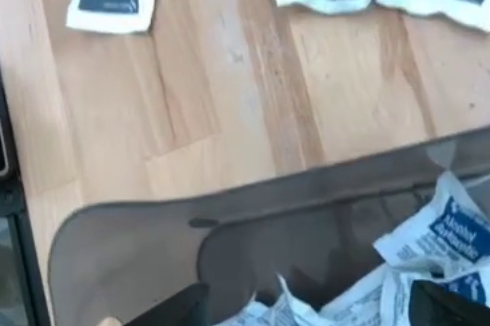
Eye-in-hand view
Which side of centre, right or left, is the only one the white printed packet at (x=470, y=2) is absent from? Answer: Left.
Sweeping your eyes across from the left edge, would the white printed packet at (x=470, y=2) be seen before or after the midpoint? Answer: After.
